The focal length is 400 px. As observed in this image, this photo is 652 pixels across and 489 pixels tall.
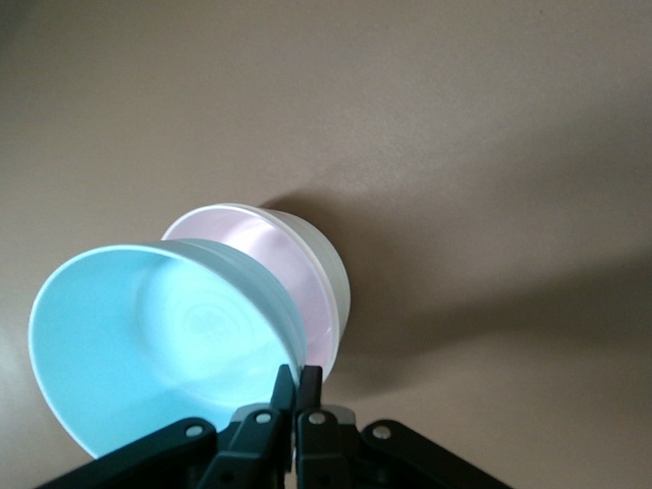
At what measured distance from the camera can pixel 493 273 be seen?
0.203 metres

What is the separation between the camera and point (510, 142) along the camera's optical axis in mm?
187

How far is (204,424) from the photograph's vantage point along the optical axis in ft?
0.373

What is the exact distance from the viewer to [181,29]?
0.817 feet

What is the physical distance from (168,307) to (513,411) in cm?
19.0

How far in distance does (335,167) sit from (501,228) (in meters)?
0.095

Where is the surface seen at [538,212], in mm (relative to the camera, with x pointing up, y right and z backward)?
(16, 101, -188)

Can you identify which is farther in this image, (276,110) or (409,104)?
(276,110)

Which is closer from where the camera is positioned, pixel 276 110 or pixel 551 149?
pixel 551 149

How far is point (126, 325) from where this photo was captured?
0.188 m

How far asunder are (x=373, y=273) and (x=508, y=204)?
8.2 centimetres

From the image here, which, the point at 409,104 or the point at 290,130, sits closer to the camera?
the point at 409,104

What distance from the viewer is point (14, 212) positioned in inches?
14.53

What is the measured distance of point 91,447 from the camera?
16.2 cm

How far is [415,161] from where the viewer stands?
20.7 cm

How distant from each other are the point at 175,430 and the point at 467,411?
0.173 meters

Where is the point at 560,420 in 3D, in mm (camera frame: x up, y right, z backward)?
(-91, 121, -203)

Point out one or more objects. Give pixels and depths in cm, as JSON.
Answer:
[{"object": "white bowl", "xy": [335, 276], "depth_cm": 21.9}]
